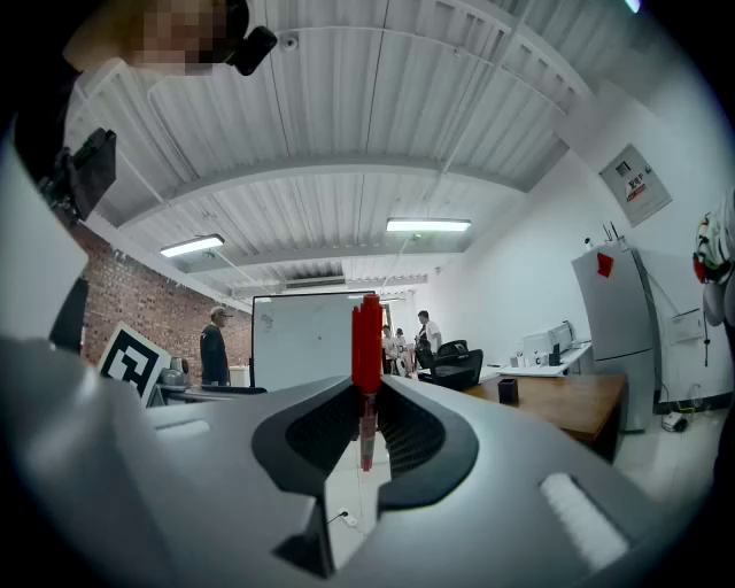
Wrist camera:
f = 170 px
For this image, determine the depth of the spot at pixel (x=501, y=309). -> Its depth is about 236.6 centimeters.
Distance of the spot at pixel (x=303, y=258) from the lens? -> 284.6 centimeters from the camera.
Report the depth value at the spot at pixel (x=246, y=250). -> Estimated at 259.9 centimeters.
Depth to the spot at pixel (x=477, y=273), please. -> It's 289.9 centimeters away.
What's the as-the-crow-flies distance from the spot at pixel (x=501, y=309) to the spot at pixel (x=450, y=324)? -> I get 160.7 centimeters.
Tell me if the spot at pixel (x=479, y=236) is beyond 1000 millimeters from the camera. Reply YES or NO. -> YES
